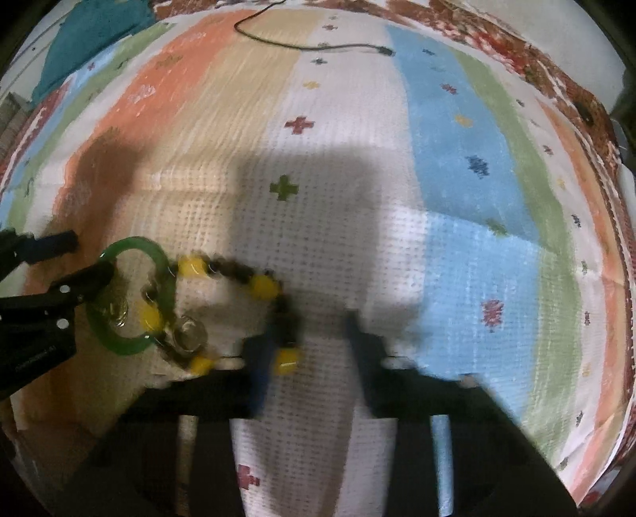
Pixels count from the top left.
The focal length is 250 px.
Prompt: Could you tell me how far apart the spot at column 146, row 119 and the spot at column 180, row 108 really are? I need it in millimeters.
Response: 36 millimeters

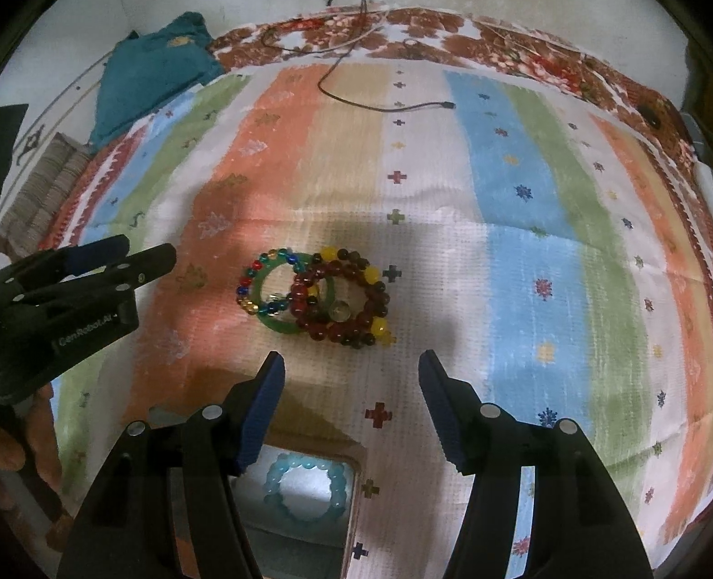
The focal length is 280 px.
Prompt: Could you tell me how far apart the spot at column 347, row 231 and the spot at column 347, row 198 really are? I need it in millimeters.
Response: 41 millimeters

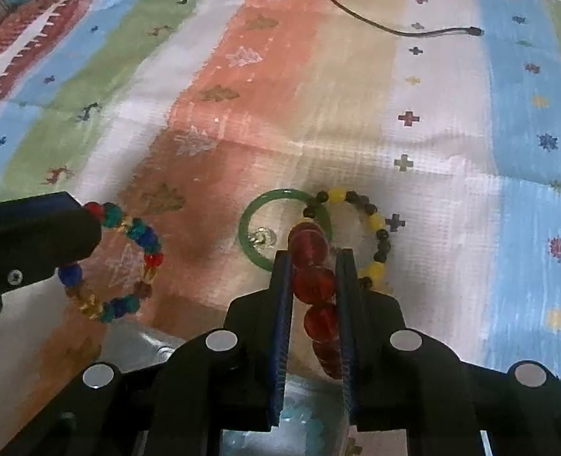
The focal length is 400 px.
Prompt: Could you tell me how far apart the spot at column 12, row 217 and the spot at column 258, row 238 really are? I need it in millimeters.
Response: 220 millimeters

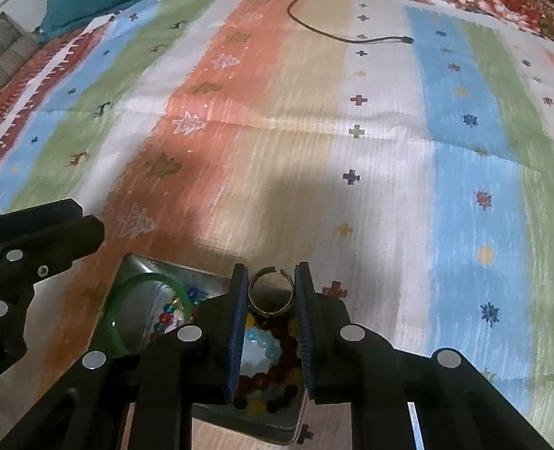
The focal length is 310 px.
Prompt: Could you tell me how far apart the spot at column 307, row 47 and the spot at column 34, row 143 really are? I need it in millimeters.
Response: 441 millimeters

